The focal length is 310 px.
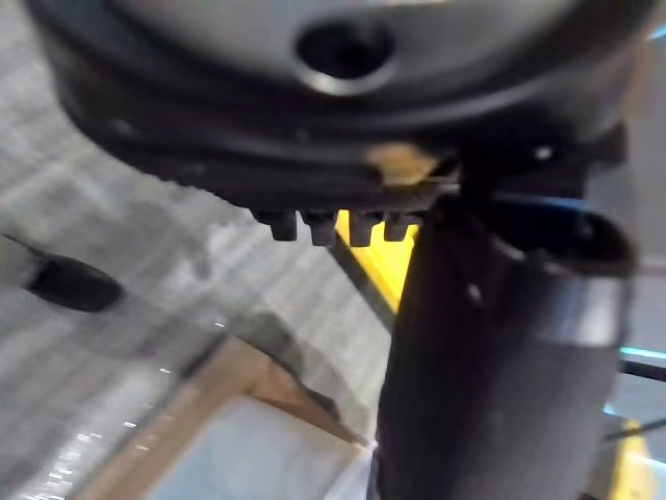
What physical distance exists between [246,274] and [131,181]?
0.268 metres

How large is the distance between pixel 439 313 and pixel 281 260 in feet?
2.340

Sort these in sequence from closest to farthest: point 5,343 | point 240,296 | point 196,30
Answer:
1. point 196,30
2. point 5,343
3. point 240,296

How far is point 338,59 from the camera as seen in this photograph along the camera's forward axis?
42mm

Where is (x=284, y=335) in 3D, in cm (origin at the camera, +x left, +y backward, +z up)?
(15.4, -76.1, -17.2)

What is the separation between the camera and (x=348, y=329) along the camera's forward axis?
899 millimetres

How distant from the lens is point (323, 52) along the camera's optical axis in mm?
41

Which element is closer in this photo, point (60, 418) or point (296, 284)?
point (60, 418)

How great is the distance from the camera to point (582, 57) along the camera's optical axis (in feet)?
0.131

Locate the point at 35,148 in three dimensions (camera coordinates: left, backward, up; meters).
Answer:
(0.476, -0.466, 0.179)

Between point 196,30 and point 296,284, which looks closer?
point 196,30

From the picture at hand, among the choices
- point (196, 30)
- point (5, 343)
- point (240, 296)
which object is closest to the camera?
point (196, 30)

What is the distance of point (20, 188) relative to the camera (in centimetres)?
45.7

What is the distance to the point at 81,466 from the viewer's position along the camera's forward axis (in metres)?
0.522

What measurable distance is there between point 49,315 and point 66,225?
14.5 cm

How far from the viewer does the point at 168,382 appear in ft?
1.967

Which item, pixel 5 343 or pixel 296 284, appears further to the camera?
pixel 296 284

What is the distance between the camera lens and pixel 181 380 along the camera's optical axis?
612 mm

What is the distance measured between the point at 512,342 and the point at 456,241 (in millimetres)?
18

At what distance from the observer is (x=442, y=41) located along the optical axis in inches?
1.53

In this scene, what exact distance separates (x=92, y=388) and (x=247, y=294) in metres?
0.306

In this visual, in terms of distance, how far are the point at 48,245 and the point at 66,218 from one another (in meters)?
0.049

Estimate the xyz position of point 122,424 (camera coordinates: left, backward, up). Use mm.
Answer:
(405, -557, -286)
